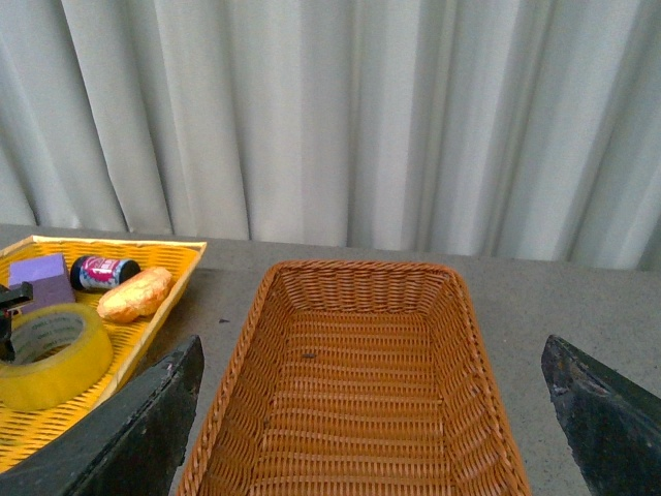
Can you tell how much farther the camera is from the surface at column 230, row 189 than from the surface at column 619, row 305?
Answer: Just about 0.109m.
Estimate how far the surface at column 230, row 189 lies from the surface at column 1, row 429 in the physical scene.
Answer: About 0.419m.
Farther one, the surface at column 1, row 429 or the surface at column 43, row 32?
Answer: The more distant is the surface at column 43, row 32.
